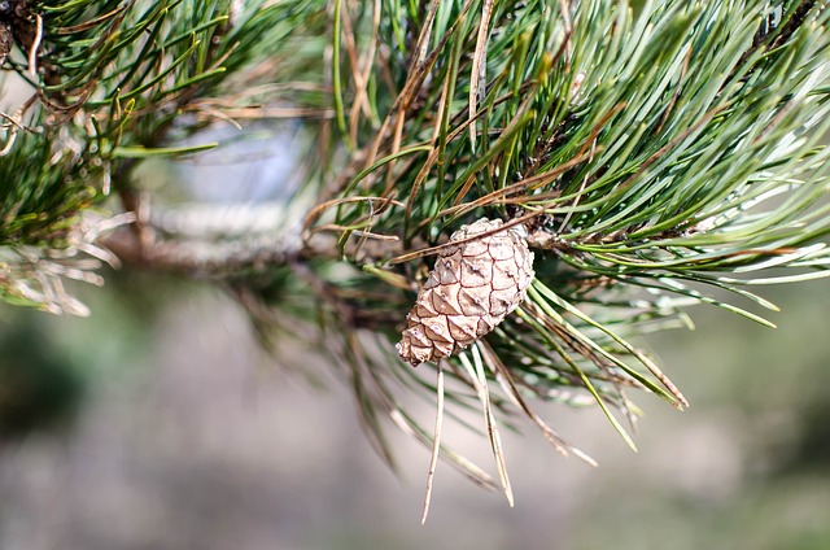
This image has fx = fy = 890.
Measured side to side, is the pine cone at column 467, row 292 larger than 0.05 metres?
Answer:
no
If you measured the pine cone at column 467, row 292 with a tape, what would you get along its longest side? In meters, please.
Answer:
0.045
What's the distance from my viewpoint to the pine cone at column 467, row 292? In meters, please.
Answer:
0.234
